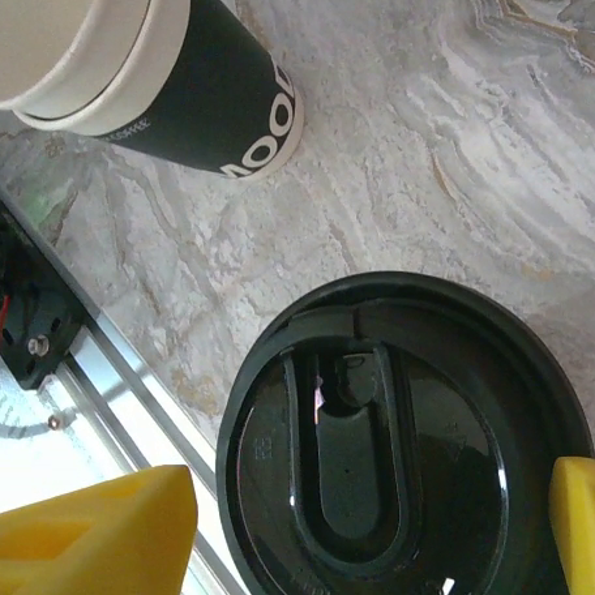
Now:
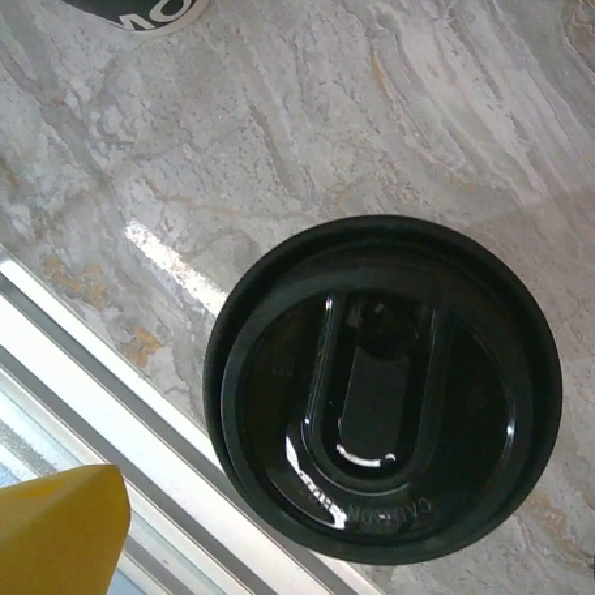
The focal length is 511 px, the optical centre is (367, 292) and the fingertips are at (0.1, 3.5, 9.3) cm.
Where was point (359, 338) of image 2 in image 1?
[323, 402]
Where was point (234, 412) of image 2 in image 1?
[227, 509]
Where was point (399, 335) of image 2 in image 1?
[367, 392]
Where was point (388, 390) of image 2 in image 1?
[356, 451]
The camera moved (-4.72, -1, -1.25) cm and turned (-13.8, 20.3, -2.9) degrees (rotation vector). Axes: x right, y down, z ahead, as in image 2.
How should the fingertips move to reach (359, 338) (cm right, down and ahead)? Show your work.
Match in image 1: (323, 402)
Lens distortion: small
With the camera's turn undone = (323, 402) rotated by (13.8, -20.3, 2.9) degrees = (126, 273)
Parallax in x = 126 − 359 = -233 px
Pixels from centre = 126 − 367 = -241 px
Depth = (focal length × move right − pixels from centre × move ahead) ÷ parallax = (511 × (-4.72) − (-241) × (-1.25)) ÷ (-233) = (-2411.92 − 301.25) ÷ (-233) = -2713.17 ÷ (-233) = 11.6 cm
Right of the camera = (x − centre x) × depth ÷ focal length = (359 − 367) × 11.6 ÷ 511 = -0.2 cm
Down from the camera = (y − centre y) × depth ÷ focal length = (338 − 292) × 11.6 ÷ 511 = 1.0 cm
Offset = (right, down, depth) − fingertips = (-0.2, 1.0, 11.6) − (0.1, 3.5, 9.3) = (-0.3, -2.5, 2.3) cm
Between the fingers? no
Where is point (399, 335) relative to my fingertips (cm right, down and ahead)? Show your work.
Match in image 1: (367, 392)
Lens distortion: small
With the camera's turn undone = (367, 392) rotated by (13.8, -20.3, 2.9) degrees = (177, 264)
Parallax in x = 177 − 399 = -222 px
Pixels from centre = 177 − 367 = -190 px
Depth = (focal length × move right − pixels from centre × move ahead) ÷ parallax = (511 × (-4.72) − (-190) × (-1.25)) ÷ (-222) = (-2411.92 − 237.5) ÷ (-222) = -2649.42 ÷ (-222) = 11.9 cm
Right of the camera = (x − centre x) × depth ÷ focal length = (399 − 367) × 11.9 ÷ 511 = 0.7 cm
Down from the camera = (y − centre y) × depth ÷ focal length = (335 − 292) × 11.9 ÷ 511 = 1.0 cm
Offset = (right, down, depth) − fingertips = (0.7, 1.0, 11.9) − (0.1, 3.5, 9.3) = (0.6, -2.5, 2.6) cm
Between the fingers? no
